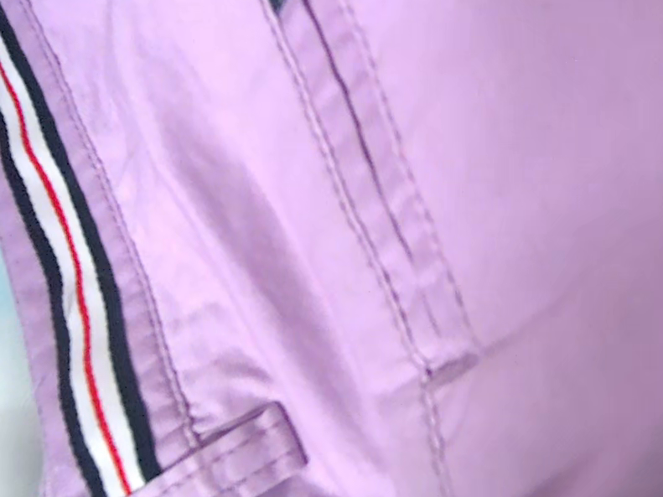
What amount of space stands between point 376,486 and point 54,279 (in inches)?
4.20

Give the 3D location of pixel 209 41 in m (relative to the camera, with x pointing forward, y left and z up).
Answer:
(0.126, 0.022, 0.038)

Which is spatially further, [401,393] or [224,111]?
[224,111]

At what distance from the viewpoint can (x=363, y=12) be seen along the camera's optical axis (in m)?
0.091

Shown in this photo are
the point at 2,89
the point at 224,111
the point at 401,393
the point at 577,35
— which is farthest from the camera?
the point at 2,89

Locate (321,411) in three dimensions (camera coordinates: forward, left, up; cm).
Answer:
(11.0, 0.1, -2.9)

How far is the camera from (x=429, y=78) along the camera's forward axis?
0.081 meters

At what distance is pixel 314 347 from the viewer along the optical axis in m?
0.112

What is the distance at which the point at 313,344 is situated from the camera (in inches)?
4.39

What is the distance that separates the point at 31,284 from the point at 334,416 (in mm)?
107

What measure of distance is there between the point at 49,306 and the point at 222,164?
0.069m

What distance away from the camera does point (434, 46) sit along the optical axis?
0.262 ft

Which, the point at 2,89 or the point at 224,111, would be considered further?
the point at 2,89

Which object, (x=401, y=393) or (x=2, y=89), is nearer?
(x=401, y=393)

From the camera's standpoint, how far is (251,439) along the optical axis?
121 mm

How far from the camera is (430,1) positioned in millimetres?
79

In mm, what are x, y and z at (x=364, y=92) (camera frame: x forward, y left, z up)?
(91, -6, 22)

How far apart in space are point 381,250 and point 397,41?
0.095ft

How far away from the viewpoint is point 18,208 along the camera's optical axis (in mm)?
185

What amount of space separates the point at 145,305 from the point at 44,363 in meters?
0.037

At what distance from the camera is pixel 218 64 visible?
0.125 metres

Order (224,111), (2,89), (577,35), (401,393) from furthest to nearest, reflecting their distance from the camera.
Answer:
1. (2,89)
2. (224,111)
3. (401,393)
4. (577,35)

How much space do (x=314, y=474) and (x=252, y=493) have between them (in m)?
0.015
